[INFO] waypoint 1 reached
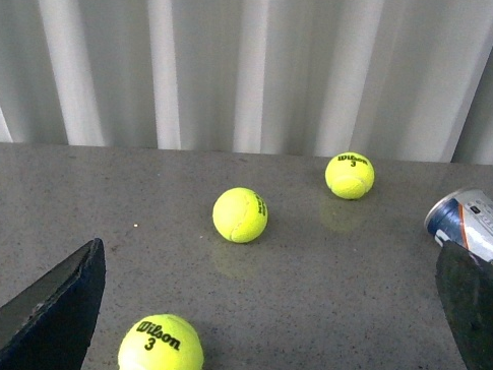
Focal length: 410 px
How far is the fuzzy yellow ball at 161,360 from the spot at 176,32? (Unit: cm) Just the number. 44.2
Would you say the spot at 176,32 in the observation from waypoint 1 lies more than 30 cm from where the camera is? yes
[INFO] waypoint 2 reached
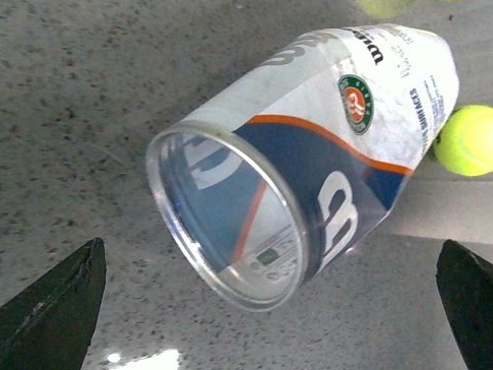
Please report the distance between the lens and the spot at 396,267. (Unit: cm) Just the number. 34.2
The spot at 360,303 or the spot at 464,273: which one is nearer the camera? spot at 464,273
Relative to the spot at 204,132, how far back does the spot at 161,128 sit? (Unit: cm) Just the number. 5.1
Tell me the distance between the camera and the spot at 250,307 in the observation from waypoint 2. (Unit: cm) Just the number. 15.3
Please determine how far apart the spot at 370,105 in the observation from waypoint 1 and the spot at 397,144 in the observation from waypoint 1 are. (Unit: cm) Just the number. 10.8
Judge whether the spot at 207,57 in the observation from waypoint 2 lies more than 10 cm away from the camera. yes
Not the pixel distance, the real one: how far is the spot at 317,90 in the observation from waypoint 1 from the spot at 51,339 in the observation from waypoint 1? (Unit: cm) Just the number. 63.2
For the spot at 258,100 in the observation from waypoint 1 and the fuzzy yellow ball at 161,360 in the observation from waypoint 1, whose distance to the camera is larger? spot at 258,100 in the observation from waypoint 1
